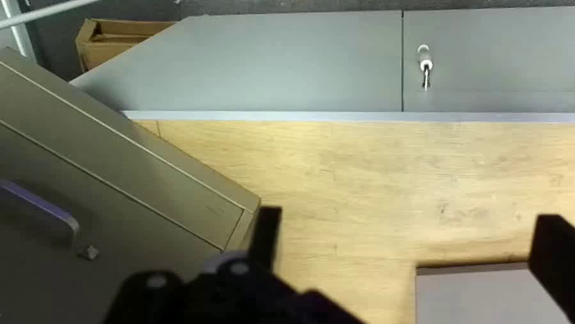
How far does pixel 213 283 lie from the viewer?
0.376 feet

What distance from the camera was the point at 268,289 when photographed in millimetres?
108

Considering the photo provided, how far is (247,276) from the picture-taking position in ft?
0.371

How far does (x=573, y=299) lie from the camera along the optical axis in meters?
0.128

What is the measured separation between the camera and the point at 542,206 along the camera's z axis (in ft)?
2.269

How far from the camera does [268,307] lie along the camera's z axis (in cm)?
9.6

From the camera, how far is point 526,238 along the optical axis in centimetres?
72.6

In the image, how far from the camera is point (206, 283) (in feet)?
0.382
